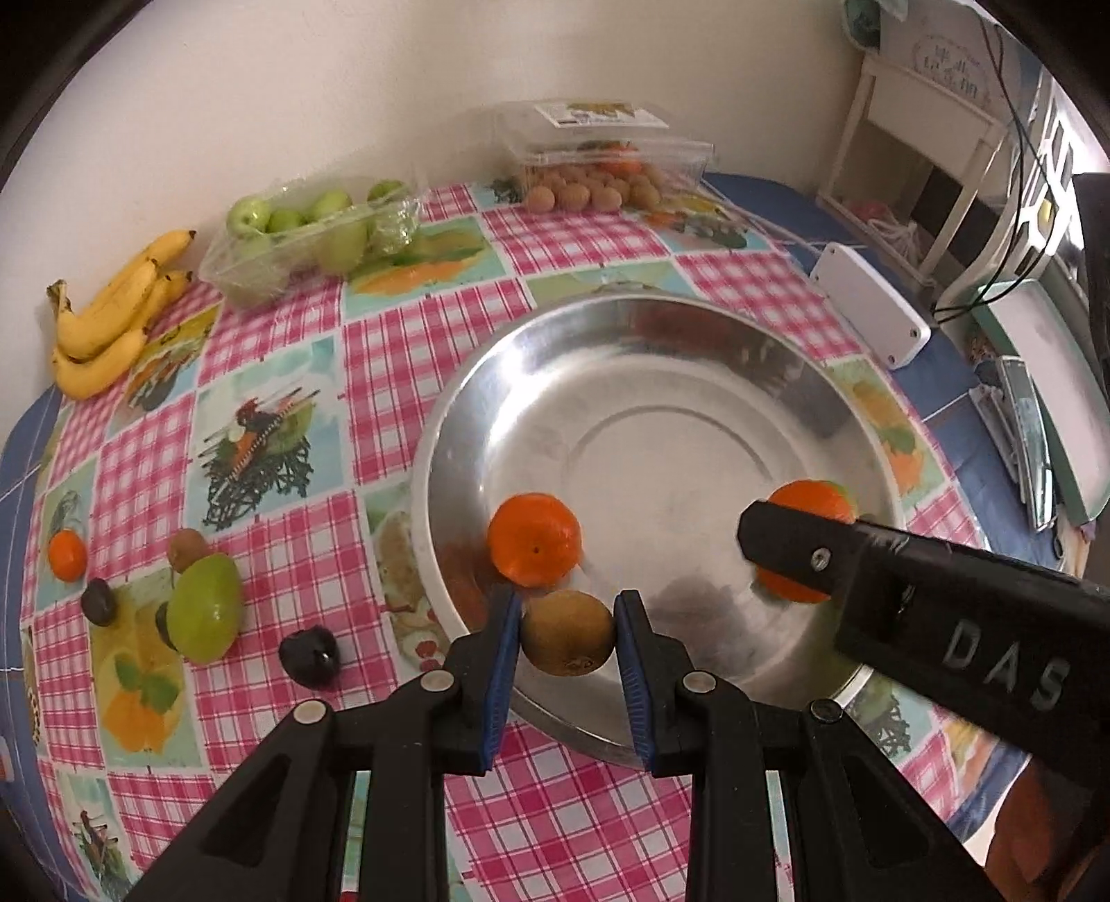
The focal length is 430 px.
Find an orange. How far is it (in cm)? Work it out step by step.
Pixel: (533, 537)
Edges: (534, 492), (534, 587)
Apparent size = 587 - 492 = 95 px
Physical size ≈ 3.7 cm
Distance = focal length * physical size / apparent size = 430 * 3.7 / 95 = 16.7 cm
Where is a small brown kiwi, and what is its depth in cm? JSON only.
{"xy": [568, 634], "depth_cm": 11.2}
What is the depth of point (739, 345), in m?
0.230
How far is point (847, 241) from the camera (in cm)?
37.7
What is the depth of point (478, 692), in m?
0.078
